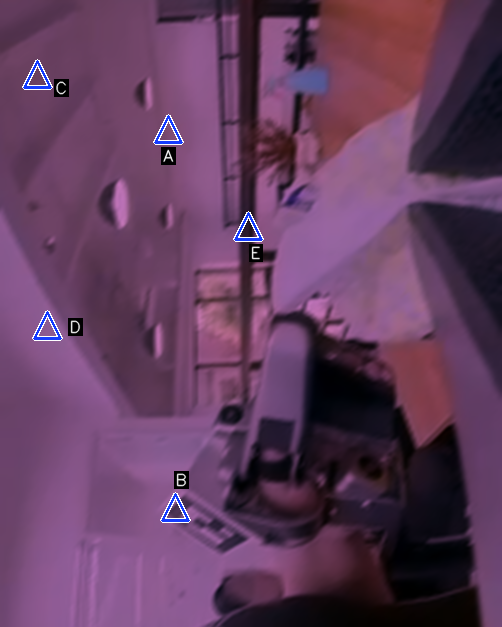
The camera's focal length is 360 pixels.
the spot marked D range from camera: 9.1 ft
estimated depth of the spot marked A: 23.7 ft
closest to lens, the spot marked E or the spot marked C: the spot marked E
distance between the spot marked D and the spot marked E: 6.1 ft
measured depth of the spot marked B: 1.0 ft
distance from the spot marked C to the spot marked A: 10.9 ft
